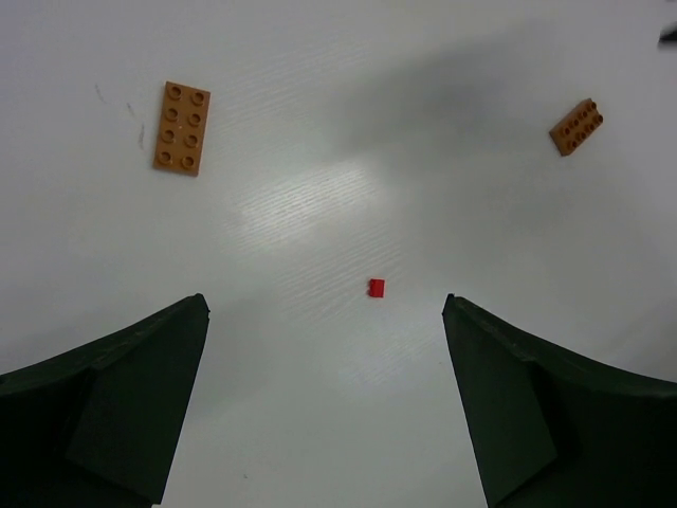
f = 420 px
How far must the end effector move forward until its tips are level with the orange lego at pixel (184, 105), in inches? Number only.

7.8

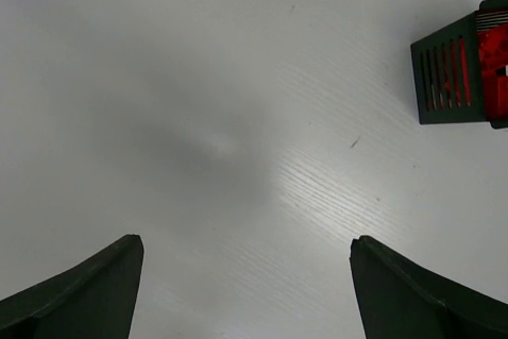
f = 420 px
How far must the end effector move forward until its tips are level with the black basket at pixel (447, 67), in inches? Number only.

7.5

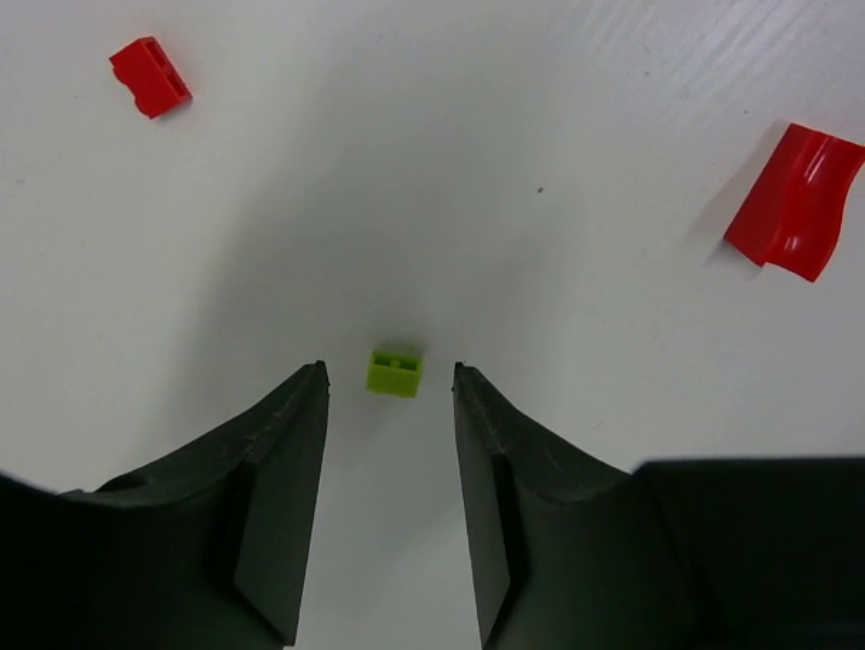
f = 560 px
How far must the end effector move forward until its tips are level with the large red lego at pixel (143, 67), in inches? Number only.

1.9

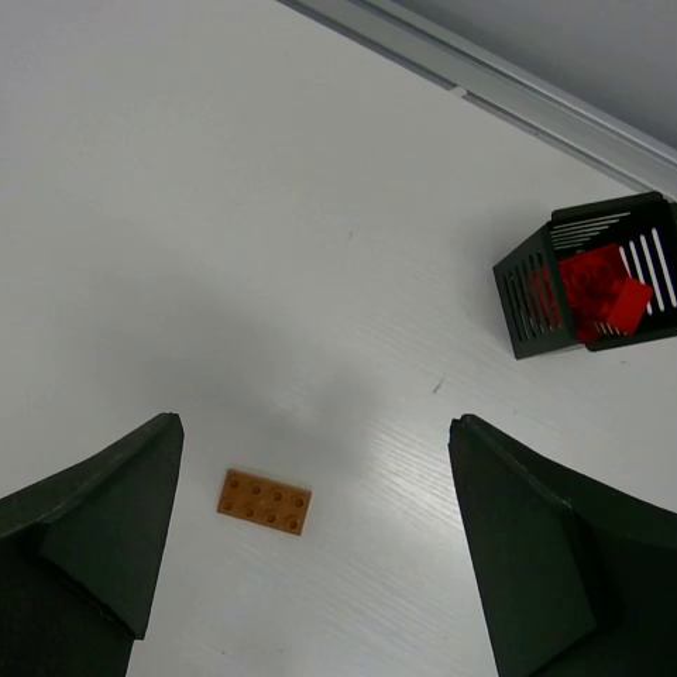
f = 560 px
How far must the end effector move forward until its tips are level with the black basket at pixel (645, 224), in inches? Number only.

7.9

